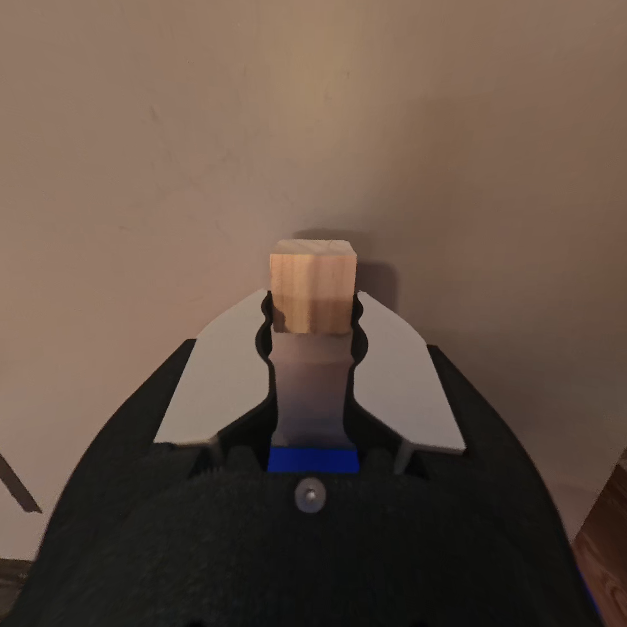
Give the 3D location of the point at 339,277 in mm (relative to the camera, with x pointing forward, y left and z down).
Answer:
(117, -12, -16)

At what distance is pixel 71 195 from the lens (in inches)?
6.55

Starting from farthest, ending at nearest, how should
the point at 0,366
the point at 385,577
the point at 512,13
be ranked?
the point at 0,366 > the point at 512,13 > the point at 385,577

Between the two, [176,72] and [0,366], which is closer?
[176,72]

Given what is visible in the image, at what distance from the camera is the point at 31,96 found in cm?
14.7

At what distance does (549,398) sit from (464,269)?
126mm

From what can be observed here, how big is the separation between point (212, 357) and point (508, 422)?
23.5 cm

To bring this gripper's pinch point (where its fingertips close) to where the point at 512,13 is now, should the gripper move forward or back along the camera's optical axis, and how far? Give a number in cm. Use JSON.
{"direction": "back", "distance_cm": 2.4}

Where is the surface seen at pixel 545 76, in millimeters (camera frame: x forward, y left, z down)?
(127, -112, -114)

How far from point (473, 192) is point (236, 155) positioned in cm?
13.6

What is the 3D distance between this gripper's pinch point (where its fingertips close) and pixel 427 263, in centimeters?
7.9

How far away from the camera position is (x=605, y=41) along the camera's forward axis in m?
0.120

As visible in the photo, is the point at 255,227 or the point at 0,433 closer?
the point at 255,227

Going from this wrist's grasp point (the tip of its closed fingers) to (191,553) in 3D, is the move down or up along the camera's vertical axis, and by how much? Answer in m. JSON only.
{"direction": "down", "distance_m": 0.048}

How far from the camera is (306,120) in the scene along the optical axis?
14.1 cm

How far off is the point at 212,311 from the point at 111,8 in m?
0.163

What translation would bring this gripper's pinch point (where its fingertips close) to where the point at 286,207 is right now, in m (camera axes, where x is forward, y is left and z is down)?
(0.016, 0.015, -0.055)

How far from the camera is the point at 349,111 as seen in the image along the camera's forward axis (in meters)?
0.138

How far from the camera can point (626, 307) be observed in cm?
16.6

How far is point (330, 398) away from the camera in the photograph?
0.214m

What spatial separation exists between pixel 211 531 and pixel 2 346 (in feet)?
0.977

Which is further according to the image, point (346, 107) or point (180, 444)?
point (346, 107)

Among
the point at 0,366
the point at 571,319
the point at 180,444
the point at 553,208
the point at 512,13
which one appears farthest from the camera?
the point at 0,366

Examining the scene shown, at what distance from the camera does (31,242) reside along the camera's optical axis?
0.181m

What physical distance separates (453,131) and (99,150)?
0.200 m

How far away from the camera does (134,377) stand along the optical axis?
221 millimetres

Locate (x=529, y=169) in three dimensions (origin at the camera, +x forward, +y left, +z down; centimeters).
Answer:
(14.2, -11.6, -7.8)
